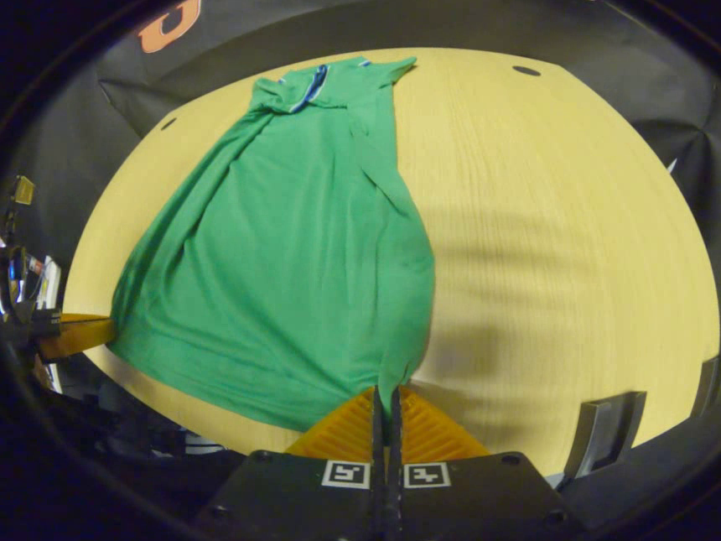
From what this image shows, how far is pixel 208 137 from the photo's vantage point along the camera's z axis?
1.077 feet

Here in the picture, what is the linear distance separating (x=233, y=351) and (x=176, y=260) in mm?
129

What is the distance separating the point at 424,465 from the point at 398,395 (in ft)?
0.214

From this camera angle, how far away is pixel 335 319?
0.172 metres

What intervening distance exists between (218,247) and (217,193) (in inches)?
3.13

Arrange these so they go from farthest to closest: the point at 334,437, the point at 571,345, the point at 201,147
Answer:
the point at 201,147
the point at 571,345
the point at 334,437

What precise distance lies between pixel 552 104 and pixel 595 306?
322 millimetres

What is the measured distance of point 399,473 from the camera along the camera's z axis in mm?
61

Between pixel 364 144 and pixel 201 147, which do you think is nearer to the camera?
pixel 364 144

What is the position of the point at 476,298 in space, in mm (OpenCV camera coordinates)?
(73, 20, 159)

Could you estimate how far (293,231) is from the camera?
204 mm

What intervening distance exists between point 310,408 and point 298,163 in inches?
9.33

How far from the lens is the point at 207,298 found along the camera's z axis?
199mm

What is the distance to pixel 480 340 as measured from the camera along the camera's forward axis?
147 millimetres

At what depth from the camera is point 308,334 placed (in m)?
0.174

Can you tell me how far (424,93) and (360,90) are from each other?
0.273 ft

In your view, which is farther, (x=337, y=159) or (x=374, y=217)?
(x=337, y=159)

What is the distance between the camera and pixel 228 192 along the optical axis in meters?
0.238

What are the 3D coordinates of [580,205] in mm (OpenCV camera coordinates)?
(184, -66, 165)

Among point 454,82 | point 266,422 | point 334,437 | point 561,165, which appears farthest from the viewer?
point 454,82

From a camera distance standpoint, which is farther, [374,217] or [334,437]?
[374,217]

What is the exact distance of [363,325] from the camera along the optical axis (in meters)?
0.165

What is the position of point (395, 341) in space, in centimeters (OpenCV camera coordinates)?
(2.0, 4.9, 15.6)
